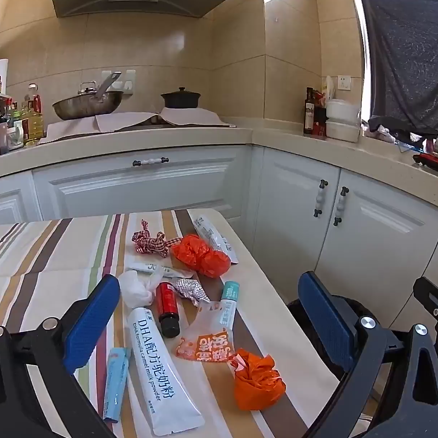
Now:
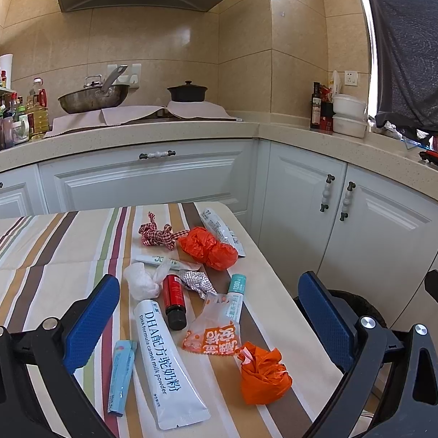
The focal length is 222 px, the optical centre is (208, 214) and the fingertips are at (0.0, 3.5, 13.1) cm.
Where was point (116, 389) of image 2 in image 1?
[111, 396]
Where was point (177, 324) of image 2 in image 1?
[170, 332]
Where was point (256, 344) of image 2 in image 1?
[250, 350]
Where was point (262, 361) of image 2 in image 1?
[255, 367]
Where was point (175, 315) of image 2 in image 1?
[168, 323]
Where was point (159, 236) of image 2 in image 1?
[152, 244]
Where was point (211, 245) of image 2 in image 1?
[204, 253]
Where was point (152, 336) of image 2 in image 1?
[146, 344]
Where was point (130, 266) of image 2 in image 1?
[124, 274]
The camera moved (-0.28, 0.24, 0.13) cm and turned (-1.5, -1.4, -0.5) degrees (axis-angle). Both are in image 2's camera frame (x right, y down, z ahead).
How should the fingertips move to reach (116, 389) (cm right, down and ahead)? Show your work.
Match in image 1: (111, 396)
Lens distortion: too large to triangulate
Estimated depth ~ 13.4 cm
Right of the camera ~ -7.9 cm
Down from the camera ~ 15.0 cm
Offset = (right, down, depth) - fingertips = (-7.9, 15.0, 13.4) - (0.0, 3.5, 13.1) = (-7.9, 11.5, 0.3) cm
If I closed now, would that point be between the fingertips? no
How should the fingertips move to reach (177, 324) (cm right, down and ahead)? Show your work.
Match in image 1: (170, 332)
Lens distortion: too large to triangulate
Estimated depth ~ 20.8 cm
Right of the camera ~ -3.2 cm
Down from the camera ~ 11.4 cm
Offset = (right, down, depth) - fingertips = (-3.2, 11.4, 20.8) - (0.0, 3.5, 13.1) = (-3.2, 7.9, 7.7) cm
If I closed now, would that point be between the fingertips? no
